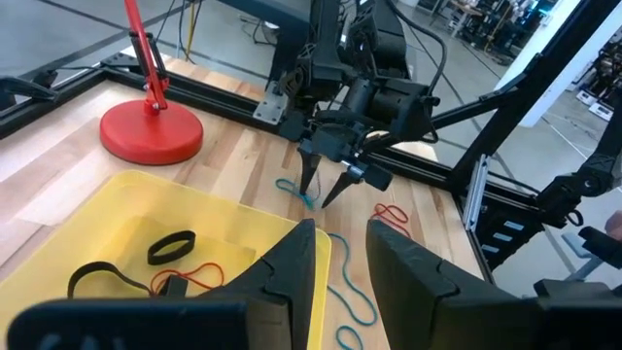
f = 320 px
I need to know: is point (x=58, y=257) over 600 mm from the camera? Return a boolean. False
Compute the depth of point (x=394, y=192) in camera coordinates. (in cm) Somewhere near 60.5 cm.
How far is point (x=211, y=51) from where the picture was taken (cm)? Point (x=211, y=51) sits about 292.9 cm away.
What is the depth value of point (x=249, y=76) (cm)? 278.7 cm from the camera.
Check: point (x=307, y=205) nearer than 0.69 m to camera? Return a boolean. True
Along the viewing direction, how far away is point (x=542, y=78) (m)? 0.504 m.
